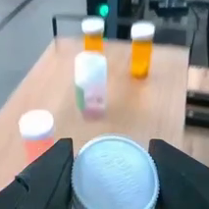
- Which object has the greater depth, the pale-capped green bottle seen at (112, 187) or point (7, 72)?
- point (7, 72)
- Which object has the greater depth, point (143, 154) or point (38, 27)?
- point (38, 27)
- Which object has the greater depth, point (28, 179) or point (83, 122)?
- point (83, 122)
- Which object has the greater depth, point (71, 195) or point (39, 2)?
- point (39, 2)
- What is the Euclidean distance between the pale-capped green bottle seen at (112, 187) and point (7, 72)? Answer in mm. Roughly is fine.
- 2242 mm
